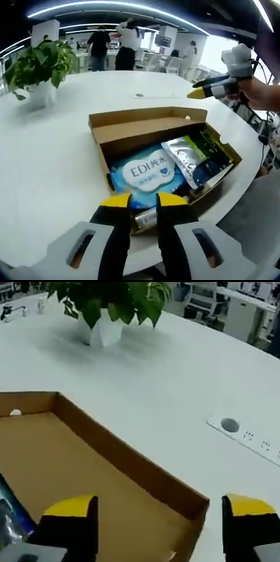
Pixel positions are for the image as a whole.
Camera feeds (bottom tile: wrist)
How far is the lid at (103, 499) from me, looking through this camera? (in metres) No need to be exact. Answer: 0.23m.
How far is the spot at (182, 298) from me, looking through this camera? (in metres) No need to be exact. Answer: 3.91m.
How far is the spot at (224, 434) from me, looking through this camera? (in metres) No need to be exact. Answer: 0.39m.
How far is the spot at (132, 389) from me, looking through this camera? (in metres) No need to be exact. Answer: 0.47m.
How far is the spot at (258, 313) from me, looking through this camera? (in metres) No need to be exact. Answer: 2.38m.
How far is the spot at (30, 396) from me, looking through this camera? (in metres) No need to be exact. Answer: 0.31m.
